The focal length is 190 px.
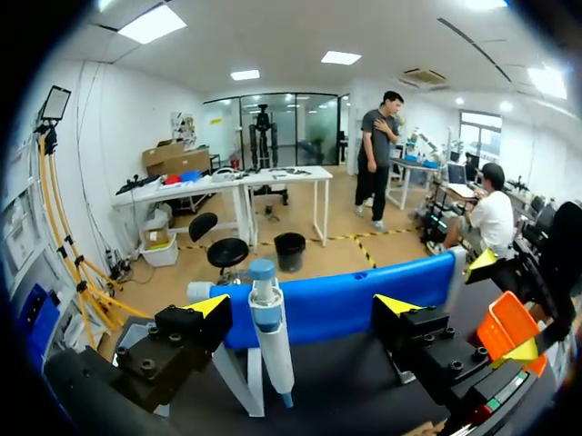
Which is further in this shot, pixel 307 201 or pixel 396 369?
pixel 307 201

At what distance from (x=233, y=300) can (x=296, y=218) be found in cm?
245.2

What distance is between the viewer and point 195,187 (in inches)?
58.94

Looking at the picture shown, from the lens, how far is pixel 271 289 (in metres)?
0.120

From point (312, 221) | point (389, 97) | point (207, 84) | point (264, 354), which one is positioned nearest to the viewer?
point (264, 354)

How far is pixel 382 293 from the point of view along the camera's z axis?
0.538 feet

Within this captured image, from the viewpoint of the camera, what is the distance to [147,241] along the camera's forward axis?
4.986 ft

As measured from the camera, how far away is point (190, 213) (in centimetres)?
279.1

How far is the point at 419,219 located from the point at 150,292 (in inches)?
136.16

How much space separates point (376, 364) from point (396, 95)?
228.1 cm

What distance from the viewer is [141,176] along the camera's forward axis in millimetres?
2150

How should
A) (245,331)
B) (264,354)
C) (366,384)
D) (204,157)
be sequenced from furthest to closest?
(204,157), (366,384), (245,331), (264,354)

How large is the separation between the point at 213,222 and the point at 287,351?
143.2 centimetres

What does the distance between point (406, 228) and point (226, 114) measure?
5.387 metres

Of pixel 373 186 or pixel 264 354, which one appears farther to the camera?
pixel 373 186

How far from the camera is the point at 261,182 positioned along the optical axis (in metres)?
1.552

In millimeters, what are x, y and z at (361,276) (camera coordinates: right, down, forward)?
(55, 45, 165)

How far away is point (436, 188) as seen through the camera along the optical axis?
1.589 metres

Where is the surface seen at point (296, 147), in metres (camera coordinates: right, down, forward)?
(-0.104, -2.348, 5.362)

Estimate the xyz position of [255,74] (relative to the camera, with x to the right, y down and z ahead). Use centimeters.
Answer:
(-98.8, -341.0, 320.7)

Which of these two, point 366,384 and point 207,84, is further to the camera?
point 207,84

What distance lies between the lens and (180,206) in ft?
8.659

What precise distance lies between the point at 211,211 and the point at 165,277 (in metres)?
1.612
